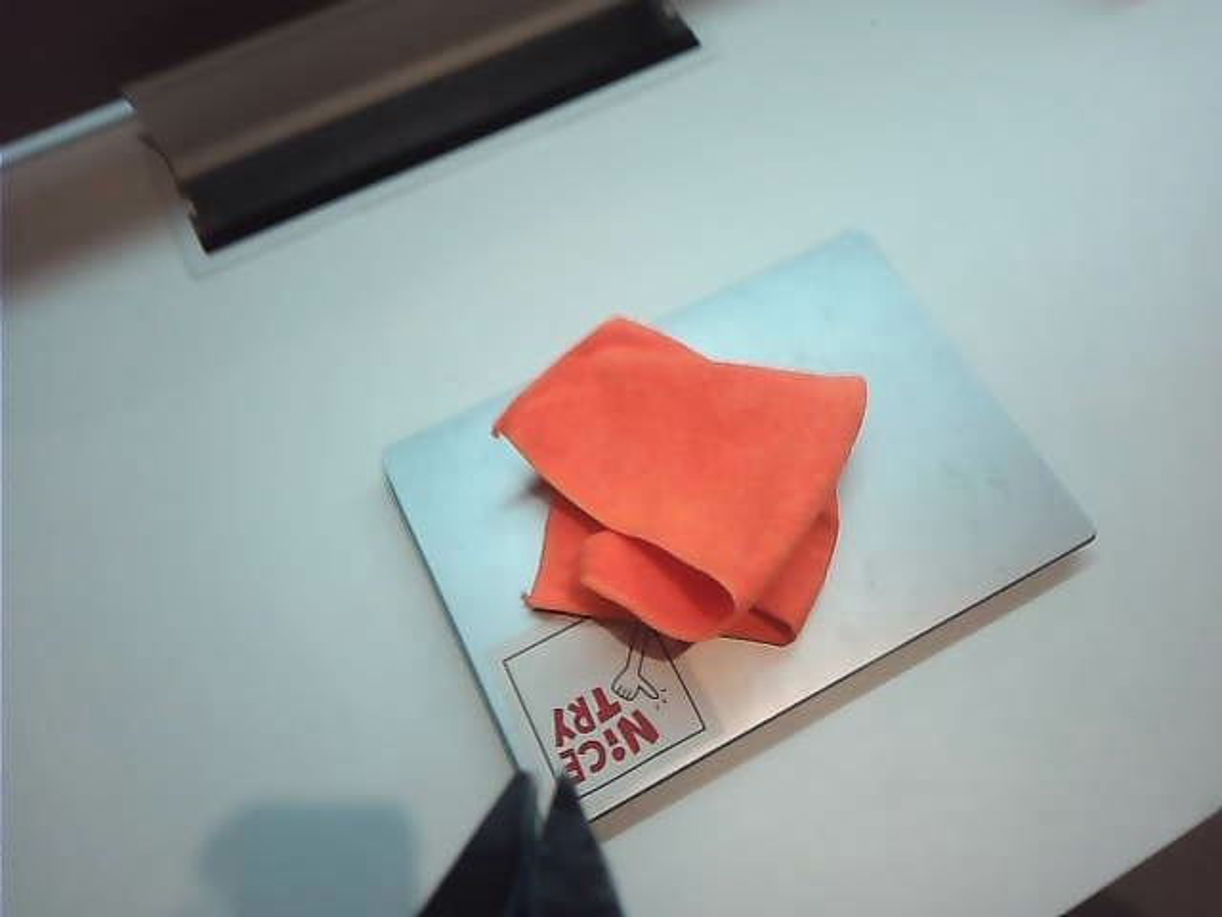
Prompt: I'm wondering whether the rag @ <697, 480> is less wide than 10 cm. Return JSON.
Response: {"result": false}

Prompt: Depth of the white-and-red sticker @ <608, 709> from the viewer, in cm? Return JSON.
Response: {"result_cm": 43.7}

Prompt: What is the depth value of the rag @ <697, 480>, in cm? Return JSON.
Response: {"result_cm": 43.7}

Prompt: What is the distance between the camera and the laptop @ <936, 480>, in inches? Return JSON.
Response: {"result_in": 18.9}

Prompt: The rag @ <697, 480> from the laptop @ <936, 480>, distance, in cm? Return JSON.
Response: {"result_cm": 14.1}

